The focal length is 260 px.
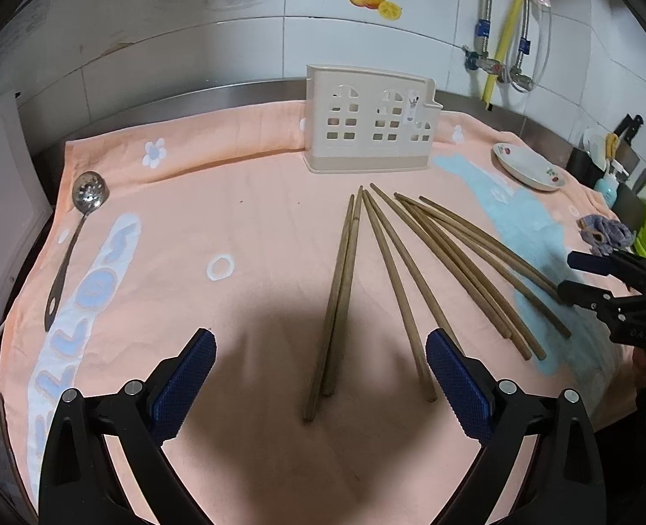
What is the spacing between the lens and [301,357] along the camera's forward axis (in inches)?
6.49

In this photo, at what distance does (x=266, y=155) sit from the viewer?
1.201 feet

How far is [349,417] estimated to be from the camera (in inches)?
5.44

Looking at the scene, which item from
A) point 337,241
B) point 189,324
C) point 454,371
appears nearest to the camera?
point 454,371

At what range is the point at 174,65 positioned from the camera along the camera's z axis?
10.16 inches

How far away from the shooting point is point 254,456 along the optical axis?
4.59 inches

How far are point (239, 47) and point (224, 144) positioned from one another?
156 millimetres

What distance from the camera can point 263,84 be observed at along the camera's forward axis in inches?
12.21

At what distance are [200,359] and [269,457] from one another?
3.05 inches

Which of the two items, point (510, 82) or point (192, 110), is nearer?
point (192, 110)

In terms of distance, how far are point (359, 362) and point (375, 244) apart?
0.391 feet

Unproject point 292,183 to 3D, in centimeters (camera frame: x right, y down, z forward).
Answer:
(-3.8, -9.7, 31.5)

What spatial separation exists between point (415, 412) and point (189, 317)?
0.172 m

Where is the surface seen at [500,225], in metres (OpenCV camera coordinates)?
(0.231, -0.047, 0.286)

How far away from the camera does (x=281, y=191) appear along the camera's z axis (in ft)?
0.984

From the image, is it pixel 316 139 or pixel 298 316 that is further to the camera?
pixel 316 139

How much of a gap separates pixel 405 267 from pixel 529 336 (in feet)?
0.442

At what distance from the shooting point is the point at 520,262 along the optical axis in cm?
23.5

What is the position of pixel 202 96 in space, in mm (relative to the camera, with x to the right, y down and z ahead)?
(-171, -235, 292)

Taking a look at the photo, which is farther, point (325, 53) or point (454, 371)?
point (325, 53)

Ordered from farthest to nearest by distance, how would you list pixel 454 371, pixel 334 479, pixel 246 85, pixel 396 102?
pixel 246 85 → pixel 396 102 → pixel 334 479 → pixel 454 371

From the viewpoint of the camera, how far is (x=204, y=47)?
0.841ft

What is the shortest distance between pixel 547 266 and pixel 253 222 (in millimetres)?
349
